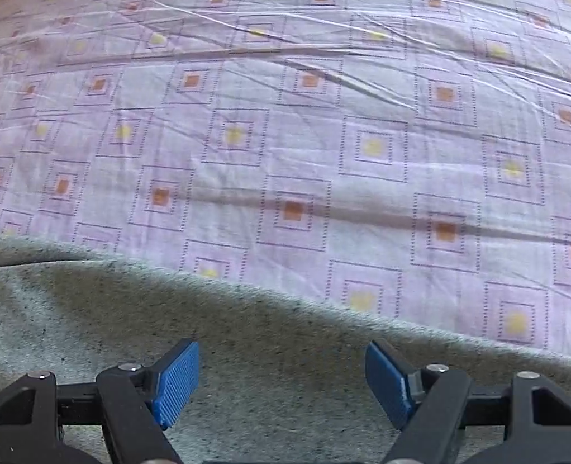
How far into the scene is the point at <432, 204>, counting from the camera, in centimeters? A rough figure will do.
21 cm
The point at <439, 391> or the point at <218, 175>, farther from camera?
The point at <218, 175>
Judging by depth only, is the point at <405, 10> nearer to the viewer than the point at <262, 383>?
No
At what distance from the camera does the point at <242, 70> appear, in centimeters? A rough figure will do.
26 cm
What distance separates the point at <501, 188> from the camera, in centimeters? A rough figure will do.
21 cm
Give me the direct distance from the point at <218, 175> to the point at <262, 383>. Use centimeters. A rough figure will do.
12 cm
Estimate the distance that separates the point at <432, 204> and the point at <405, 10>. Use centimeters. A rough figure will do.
15 cm
